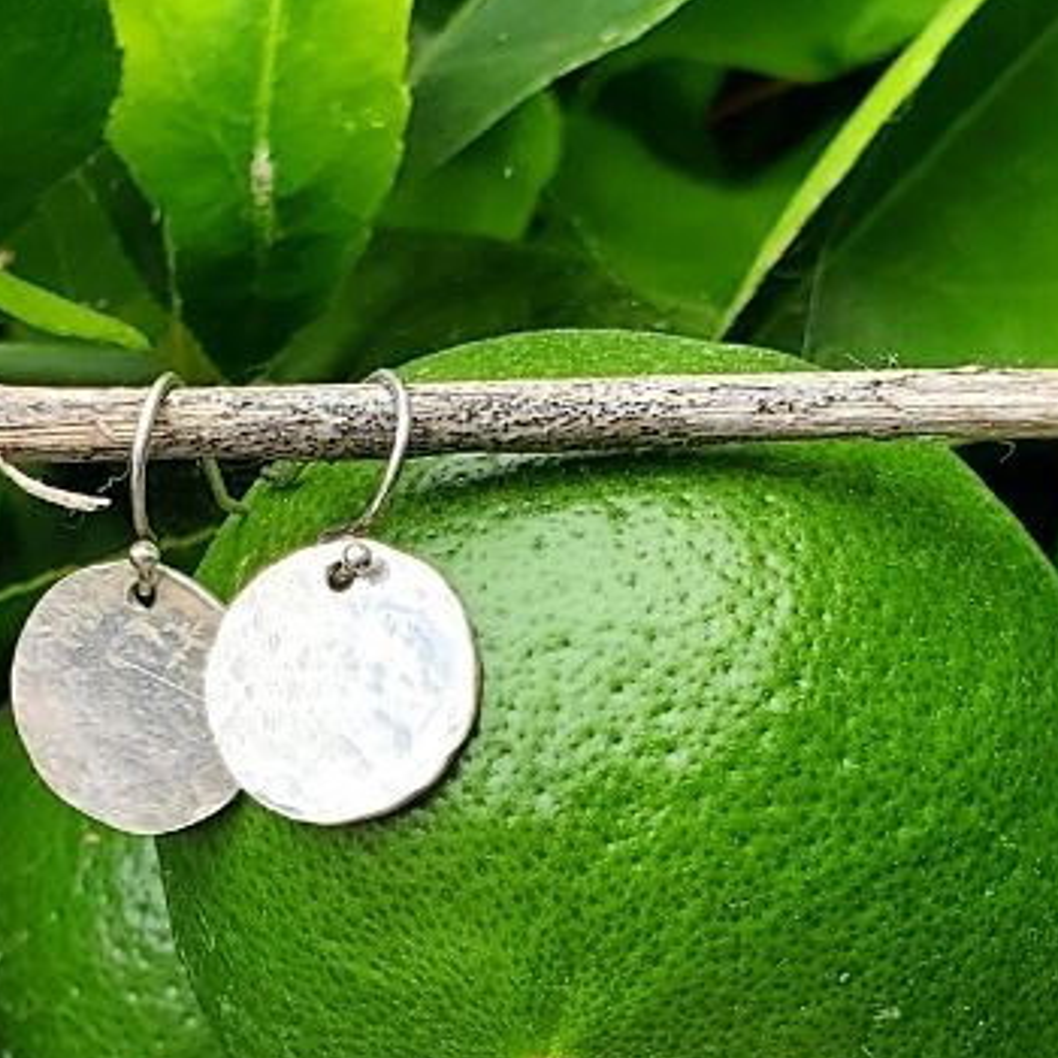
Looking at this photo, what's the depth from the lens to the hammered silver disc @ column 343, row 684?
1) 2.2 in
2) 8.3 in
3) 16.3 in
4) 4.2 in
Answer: 2
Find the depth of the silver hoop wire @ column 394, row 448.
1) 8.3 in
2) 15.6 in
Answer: 1
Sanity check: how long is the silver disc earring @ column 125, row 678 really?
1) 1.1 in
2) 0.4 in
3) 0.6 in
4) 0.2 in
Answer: 1
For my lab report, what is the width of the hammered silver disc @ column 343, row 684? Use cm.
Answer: 1.6 cm
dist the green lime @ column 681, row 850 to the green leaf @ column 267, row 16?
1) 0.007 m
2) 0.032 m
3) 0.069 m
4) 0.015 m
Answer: 3
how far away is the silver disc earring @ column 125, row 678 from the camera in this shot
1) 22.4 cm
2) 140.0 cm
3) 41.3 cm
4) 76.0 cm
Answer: 1
